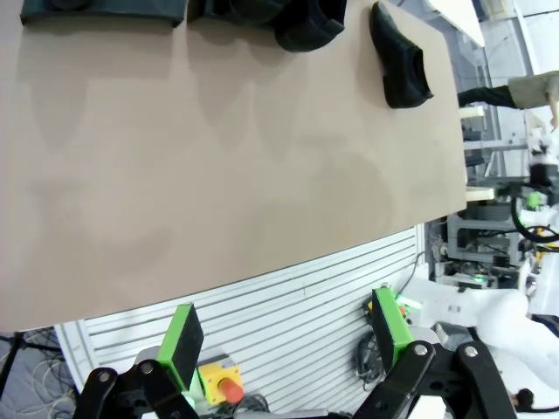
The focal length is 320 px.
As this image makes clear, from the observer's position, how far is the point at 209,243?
44.2cm

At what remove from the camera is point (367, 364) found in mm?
829

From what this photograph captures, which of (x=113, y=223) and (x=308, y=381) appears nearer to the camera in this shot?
(x=113, y=223)

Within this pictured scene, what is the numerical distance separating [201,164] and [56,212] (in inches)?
8.15

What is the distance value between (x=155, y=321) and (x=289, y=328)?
1.025 ft

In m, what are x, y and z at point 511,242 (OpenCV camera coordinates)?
(1.788, 0.214, 2.002)

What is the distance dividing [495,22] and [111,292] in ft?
15.32

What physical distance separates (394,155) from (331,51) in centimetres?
27.1

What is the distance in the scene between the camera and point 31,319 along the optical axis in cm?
29.7

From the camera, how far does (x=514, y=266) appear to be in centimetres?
200.3

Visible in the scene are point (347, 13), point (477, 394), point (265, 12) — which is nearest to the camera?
point (477, 394)

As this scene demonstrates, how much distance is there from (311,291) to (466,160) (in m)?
2.39

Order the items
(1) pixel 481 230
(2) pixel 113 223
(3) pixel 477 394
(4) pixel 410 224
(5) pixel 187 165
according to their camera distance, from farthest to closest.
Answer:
(1) pixel 481 230
(4) pixel 410 224
(5) pixel 187 165
(2) pixel 113 223
(3) pixel 477 394

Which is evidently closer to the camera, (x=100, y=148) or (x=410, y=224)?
(x=100, y=148)

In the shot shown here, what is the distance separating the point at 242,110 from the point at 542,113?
147.98 inches

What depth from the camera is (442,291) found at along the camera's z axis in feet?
2.74

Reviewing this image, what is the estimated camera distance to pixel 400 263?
36.92 inches

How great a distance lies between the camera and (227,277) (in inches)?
18.08

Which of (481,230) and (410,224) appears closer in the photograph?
(410,224)

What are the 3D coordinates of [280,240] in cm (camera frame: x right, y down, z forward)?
(0.0, 4.2, 51.3)

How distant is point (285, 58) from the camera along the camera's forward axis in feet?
1.63

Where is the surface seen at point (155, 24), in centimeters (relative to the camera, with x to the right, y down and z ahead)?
(-17.7, -27.0, 36.9)

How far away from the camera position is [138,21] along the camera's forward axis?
354 millimetres
